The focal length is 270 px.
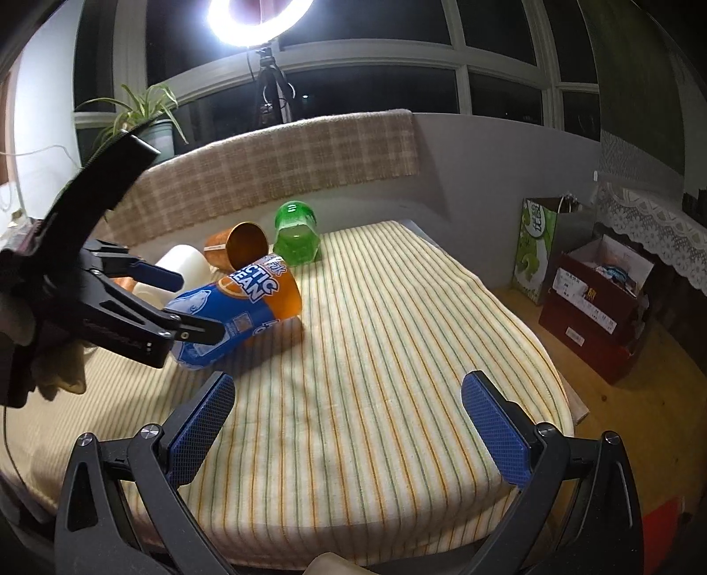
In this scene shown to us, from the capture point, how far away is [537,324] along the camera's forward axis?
515mm

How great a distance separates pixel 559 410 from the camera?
0.403 ft

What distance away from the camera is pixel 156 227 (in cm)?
40.8

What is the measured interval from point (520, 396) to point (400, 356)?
9.7 cm

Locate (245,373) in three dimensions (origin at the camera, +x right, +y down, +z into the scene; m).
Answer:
(-0.084, 0.064, 0.206)

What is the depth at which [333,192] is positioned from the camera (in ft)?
1.490

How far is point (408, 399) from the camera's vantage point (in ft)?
0.553

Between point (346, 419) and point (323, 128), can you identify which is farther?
point (323, 128)

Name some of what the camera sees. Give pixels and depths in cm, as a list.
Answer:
- green bag (537, 248): 52.3 cm
- bare cloth (398, 354): 20.4 cm
- plaid backrest (274, 168): 41.0 cm

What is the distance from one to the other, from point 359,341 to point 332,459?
0.337 feet

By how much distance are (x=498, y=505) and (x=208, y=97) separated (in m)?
1.437

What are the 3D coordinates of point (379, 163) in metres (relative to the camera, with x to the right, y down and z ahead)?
(0.054, -0.228, 0.435)

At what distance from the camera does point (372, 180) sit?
45.4cm

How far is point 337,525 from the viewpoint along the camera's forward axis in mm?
105

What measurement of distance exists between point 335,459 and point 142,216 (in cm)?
51.8

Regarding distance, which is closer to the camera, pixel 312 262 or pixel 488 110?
pixel 312 262

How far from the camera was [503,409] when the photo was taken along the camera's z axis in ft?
0.246

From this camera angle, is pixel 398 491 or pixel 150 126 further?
pixel 150 126
